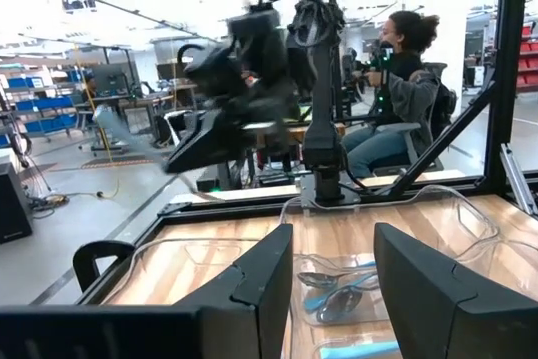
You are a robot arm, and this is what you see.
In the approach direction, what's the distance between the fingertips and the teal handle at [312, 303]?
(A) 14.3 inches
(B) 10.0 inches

B

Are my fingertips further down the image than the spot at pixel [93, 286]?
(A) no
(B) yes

A

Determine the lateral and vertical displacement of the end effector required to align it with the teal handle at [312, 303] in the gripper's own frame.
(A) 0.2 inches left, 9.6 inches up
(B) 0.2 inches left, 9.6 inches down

B

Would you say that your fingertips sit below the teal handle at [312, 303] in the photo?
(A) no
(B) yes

A

